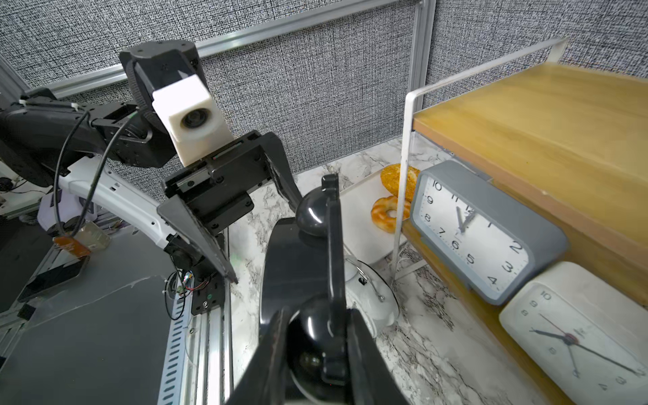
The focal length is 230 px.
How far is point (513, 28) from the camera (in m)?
0.496
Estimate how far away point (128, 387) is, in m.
0.419
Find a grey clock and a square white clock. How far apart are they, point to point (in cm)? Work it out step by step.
Grey clock: pixel (493, 241), depth ≈ 23.8 cm
Square white clock: pixel (579, 326), depth ≈ 18.6 cm
Gap across the image ≈ 6.4 cm
Depth gap = 23.8 - 18.6 = 5.2 cm
Distance = √(gap across the image² + depth gap²) = √(6.4² + 5.2²) = 8.2 cm
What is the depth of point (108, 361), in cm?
45.7
